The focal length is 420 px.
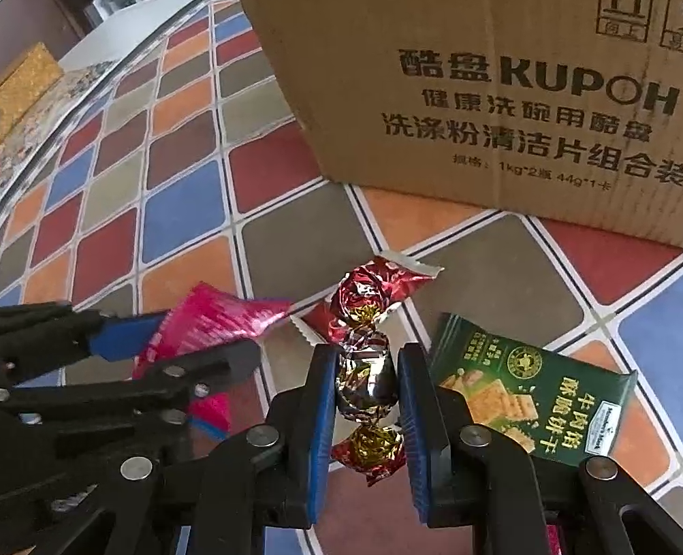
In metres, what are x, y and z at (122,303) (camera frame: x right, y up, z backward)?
(-0.143, -0.019, -0.247)

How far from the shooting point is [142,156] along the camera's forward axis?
1.093 ft

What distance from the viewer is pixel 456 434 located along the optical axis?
78 millimetres

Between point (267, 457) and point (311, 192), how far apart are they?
0.190 metres

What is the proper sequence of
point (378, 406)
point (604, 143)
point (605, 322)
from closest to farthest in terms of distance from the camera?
point (378, 406) < point (604, 143) < point (605, 322)

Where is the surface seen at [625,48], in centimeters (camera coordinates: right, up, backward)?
(8.6, 6.8, -9.2)

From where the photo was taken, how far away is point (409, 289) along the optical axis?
18.2 cm

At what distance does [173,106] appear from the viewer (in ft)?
1.198

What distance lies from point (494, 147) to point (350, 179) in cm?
9.1

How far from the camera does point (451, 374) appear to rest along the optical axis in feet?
0.524

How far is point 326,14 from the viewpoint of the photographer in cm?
13.2

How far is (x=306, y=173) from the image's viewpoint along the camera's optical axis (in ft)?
0.834

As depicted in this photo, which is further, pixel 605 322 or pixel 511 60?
pixel 605 322

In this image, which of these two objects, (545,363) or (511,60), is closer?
(511,60)

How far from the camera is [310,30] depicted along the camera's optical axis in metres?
0.142

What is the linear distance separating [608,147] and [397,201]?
116 millimetres

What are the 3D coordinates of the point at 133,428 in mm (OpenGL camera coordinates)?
(-55, -40, -96)

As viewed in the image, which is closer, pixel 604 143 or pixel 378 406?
pixel 378 406

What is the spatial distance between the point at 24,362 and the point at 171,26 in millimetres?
609

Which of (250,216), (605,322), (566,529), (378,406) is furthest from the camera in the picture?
(250,216)

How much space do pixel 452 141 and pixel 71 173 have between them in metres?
0.399

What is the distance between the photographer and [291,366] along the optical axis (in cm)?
19.2

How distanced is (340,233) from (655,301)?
16.2cm
